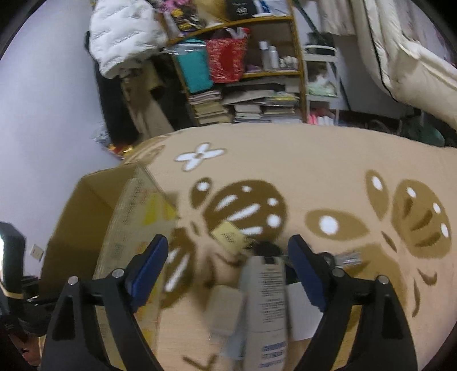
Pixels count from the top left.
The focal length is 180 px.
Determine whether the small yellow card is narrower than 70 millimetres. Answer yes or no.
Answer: yes
